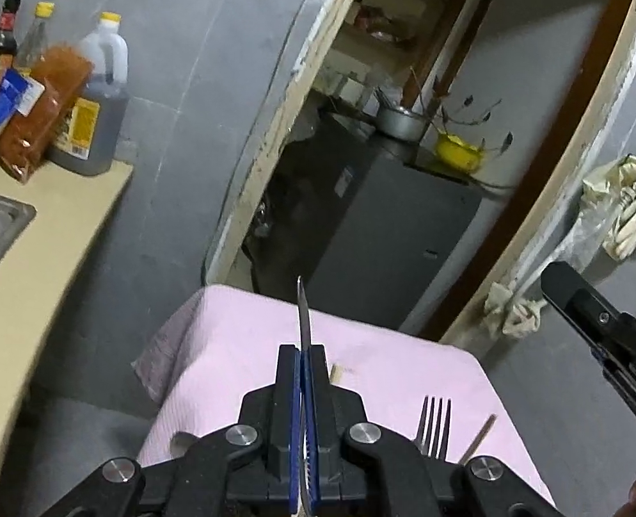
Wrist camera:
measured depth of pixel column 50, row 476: 71 centimeters.
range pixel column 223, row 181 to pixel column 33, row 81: 39 centimeters.
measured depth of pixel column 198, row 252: 77 centimeters.
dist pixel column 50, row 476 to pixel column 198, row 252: 71 centimeters.
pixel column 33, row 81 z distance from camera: 42 centimeters.
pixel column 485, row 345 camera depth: 110 centimeters.
